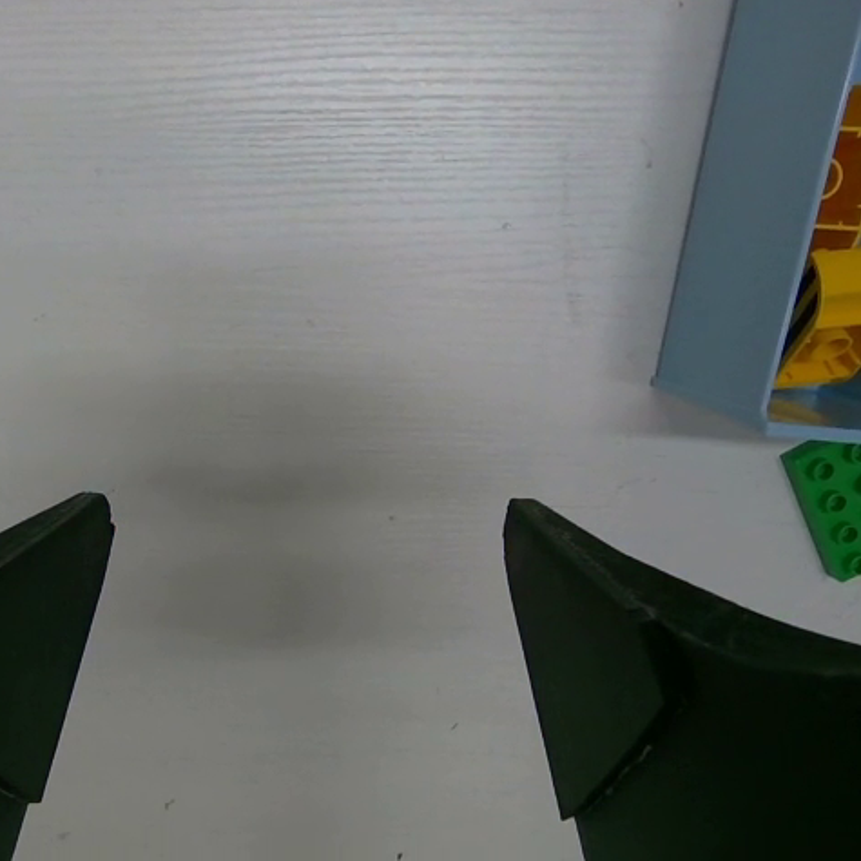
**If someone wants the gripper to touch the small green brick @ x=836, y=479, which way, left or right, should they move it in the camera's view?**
right

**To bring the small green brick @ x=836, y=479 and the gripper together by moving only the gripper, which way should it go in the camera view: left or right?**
right

